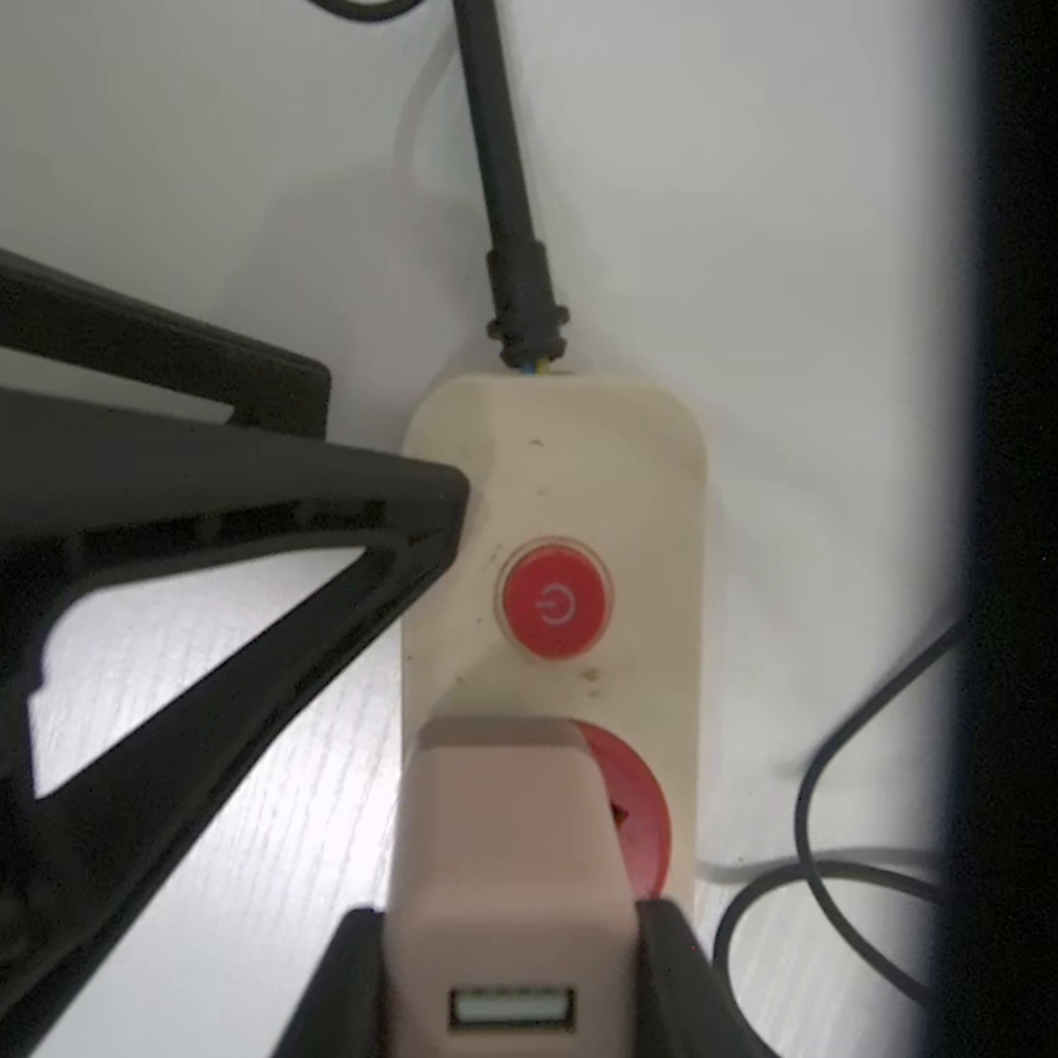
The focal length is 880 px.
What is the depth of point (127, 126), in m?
0.154
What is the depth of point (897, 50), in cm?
16.1
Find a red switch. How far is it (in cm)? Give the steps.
Position in the image: (553, 599)
Edge pixels: (555, 541), (555, 659)
Size in the image = 659 - 541 = 118 px
Actual size ~ 1.7 cm
Depth = focal length * actual size / size in the image = 880 * 1.7 / 118 = 12.7 cm
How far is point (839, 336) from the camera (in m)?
0.165
